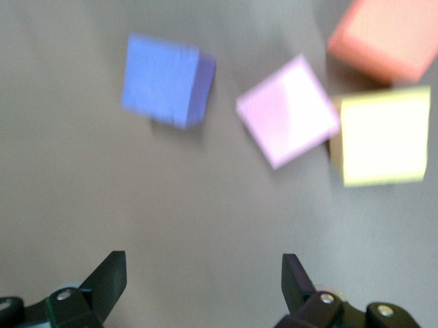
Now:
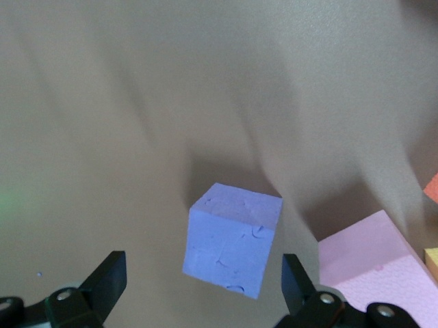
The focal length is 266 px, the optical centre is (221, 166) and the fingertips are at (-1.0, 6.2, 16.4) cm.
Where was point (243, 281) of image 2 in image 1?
[174, 103]
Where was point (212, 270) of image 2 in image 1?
[148, 96]
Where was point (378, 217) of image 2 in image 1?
[295, 61]
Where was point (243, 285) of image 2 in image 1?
[173, 108]
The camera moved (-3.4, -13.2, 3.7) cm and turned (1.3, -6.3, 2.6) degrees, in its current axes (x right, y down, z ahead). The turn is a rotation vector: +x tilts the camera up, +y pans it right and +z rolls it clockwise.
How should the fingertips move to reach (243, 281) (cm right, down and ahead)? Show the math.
Match in image 1: (174, 103)
Lens distortion: small
With the camera's turn undone = (174, 103) rotated by (-1.3, 6.3, -2.6) degrees = (201, 112)
Shift in y = 112 - 281 = -169 px
Pixels from centre = 112 - 166 = -54 px
Depth = (focal length × move down - pixels from centre × move ahead) / shift = (266 × (-13.2) - (-54) × 3.7) / (-169) = (-3511.2 - (-199.8)) / (-169) = -3311.4 / (-169) = 19.6 cm
Right of the camera = (x - centre x) × depth / focal length = (243 - 221) × 19.6 / 266 = 1.6 cm
Down from the camera = (y - centre y) × depth / focal length = (281 - 166) × 19.6 / 266 = 8.5 cm
Offset = (right, down, depth) - fingertips = (1.6, 8.5, 19.6) - (-1.0, 6.2, 16.4) = (2.6, 2.3, 3.2) cm
Is that point where the fingertips would close? no
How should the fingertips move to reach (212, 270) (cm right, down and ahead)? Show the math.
Match in image 1: (148, 96)
Lens distortion: small
With the camera's turn undone = (148, 96) rotated by (-1.3, 6.3, -2.6) degrees = (176, 107)
Shift in y = 107 - 270 = -163 px
Pixels from centre = 107 - 166 = -59 px
Depth = (focal length × move down - pixels from centre × move ahead) / shift = (266 × (-13.2) - (-59) × 3.7) / (-163) = (-3511.2 - (-218.3)) / (-163) = -3292.9 / (-163) = 20.2 cm
Right of the camera = (x - centre x) × depth / focal length = (212 - 221) × 20.2 / 266 = -0.7 cm
Down from the camera = (y - centre y) × depth / focal length = (270 - 166) × 20.2 / 266 = 7.9 cm
Offset = (right, down, depth) - fingertips = (-0.7, 7.9, 20.2) - (-1.0, 6.2, 16.4) = (0.3, 1.7, 3.8) cm
Is that point where the fingertips would close? no
